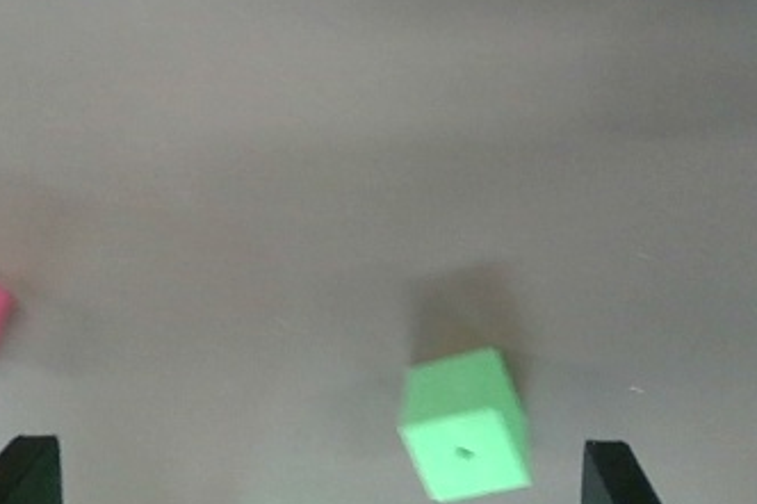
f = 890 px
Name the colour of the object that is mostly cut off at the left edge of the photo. Bright pink
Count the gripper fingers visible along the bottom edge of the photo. There are two gripper fingers.
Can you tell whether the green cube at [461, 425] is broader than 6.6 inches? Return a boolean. false
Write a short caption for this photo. Green block on a grey surface
